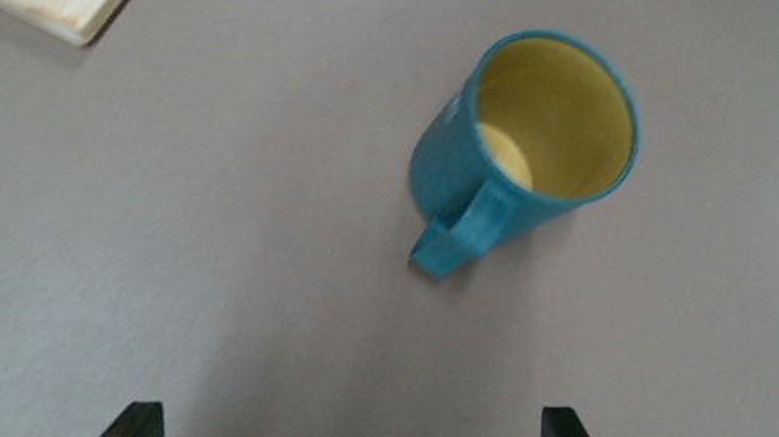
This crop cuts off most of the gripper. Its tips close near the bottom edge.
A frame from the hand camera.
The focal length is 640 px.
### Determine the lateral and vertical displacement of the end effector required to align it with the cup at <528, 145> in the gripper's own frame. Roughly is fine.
Right: 8 centimeters / up: 6 centimeters.

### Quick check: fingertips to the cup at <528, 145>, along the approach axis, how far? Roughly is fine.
19 centimeters.

